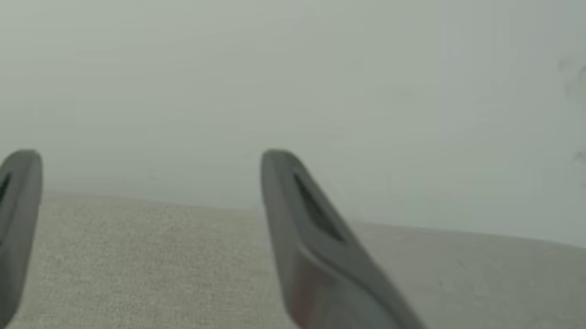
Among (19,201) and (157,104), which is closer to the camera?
(19,201)

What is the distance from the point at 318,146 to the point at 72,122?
294 mm

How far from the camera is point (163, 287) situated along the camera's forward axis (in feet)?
1.232

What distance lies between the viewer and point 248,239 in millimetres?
460

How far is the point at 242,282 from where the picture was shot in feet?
1.302

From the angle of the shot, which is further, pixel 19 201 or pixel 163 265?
pixel 163 265

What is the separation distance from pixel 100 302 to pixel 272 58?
1.186ft

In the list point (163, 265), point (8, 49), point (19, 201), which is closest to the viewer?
point (19, 201)

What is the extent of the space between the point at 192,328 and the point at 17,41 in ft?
1.437

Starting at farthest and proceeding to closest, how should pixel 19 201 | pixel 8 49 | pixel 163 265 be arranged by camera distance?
pixel 8 49 → pixel 163 265 → pixel 19 201

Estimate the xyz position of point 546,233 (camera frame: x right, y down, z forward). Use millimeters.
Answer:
(281, 78, 729)

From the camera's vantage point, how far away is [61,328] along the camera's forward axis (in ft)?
1.050

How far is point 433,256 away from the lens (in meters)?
0.484

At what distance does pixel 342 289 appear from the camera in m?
0.084

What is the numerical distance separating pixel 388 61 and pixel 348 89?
0.050 meters

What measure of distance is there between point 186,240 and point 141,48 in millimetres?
271

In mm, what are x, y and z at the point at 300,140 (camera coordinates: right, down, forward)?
(6, -28, 665)

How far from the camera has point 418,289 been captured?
43.1cm

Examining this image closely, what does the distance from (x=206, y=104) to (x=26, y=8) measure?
0.238m

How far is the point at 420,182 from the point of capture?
2.285ft

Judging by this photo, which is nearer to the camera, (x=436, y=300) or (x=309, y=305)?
(x=309, y=305)

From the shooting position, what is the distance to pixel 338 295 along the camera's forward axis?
0.083 meters

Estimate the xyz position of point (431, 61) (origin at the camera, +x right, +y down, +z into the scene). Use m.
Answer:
(0.141, -0.110, 0.639)
